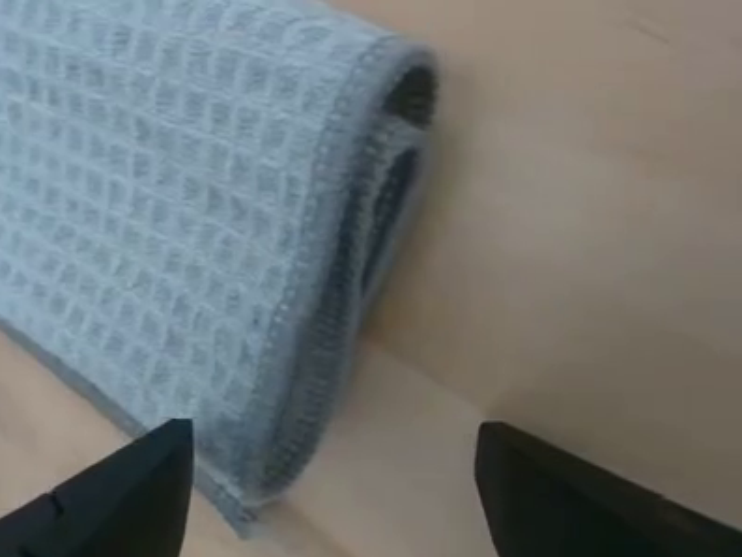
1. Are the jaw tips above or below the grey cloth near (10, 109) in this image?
Below.
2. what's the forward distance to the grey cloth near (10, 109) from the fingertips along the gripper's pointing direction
1.9 inches.
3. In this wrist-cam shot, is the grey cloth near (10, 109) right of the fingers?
No.
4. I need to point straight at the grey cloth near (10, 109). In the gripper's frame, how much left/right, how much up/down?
2.9 inches to the left and 2.2 inches up.
